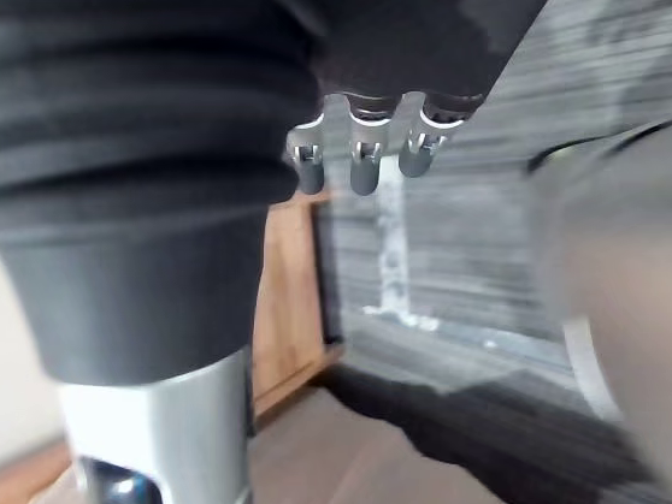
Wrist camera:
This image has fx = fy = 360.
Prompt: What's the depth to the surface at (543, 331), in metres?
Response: 0.556 metres.

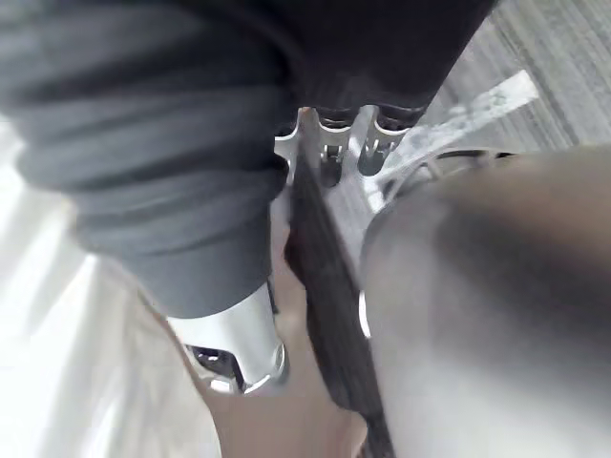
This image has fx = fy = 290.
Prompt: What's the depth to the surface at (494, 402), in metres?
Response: 0.071 metres.

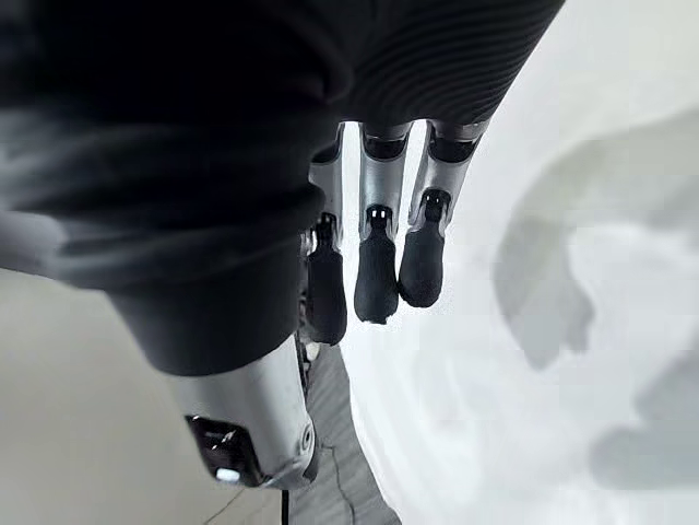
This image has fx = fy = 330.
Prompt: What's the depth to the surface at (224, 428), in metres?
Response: 0.073 metres.

